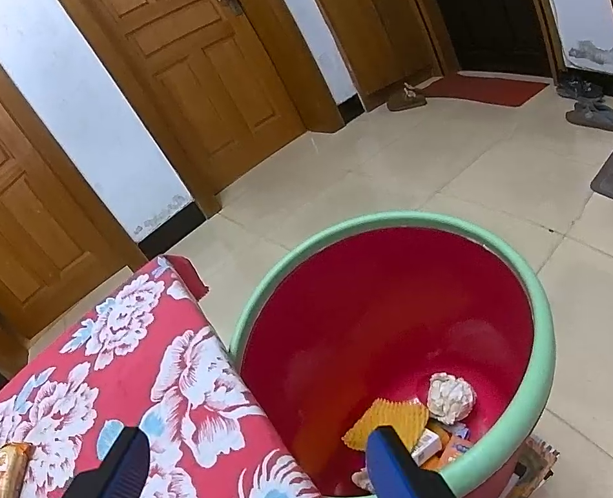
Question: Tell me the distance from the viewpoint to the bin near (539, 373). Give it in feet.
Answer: 0.6 ft.

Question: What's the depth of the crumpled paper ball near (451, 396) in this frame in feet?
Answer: 1.2 ft.

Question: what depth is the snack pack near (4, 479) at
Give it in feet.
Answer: 0.7 ft.

